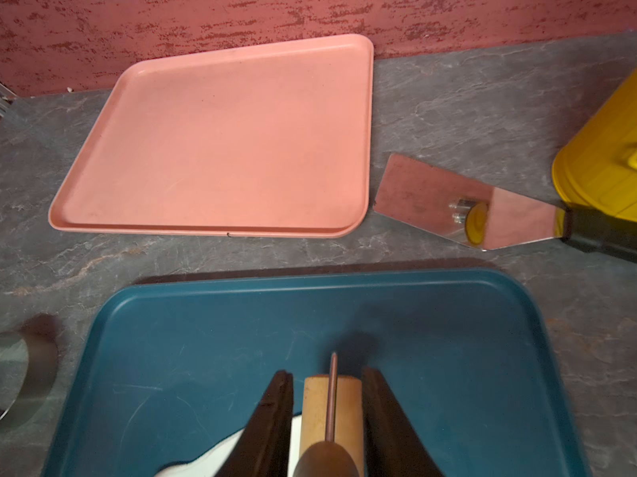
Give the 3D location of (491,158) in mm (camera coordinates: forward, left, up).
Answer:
(255, -168, 73)

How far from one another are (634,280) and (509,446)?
15.0cm

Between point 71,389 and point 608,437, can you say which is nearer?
point 608,437

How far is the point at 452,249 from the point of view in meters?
0.23

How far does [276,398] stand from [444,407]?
165 mm

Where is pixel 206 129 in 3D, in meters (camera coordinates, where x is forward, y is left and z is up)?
(0.344, 0.143, 0.130)

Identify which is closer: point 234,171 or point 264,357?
point 264,357

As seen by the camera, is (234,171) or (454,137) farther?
(234,171)

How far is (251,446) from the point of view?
0.199 ft

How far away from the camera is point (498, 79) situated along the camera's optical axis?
0.29 m

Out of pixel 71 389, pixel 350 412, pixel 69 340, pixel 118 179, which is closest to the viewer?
pixel 350 412

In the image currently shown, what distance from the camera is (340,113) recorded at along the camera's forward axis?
0.31 m

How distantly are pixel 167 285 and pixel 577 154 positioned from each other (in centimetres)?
36.8

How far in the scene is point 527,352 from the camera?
19.1cm

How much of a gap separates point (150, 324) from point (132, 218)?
0.13m

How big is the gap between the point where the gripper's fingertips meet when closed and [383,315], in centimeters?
13.3

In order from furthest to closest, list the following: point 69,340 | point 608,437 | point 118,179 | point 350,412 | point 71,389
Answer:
1. point 118,179
2. point 69,340
3. point 71,389
4. point 608,437
5. point 350,412

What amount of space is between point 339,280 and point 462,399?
11.9 cm

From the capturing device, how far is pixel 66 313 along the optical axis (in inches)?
11.27

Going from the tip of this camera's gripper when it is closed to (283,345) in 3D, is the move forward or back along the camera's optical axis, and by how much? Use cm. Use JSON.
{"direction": "forward", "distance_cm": 12.9}

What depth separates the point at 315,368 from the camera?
0.21 metres

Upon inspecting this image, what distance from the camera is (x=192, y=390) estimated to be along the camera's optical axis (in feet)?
0.74

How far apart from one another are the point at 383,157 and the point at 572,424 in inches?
9.39

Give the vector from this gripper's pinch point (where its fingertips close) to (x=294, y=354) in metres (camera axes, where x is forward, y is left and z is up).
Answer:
(0.125, 0.022, -0.039)

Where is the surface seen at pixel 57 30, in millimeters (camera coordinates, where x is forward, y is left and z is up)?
(389, 375, 280)

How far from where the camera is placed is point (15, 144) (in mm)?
421

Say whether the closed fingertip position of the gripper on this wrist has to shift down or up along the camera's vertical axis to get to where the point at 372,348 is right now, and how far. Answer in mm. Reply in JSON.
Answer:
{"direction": "down", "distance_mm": 31}
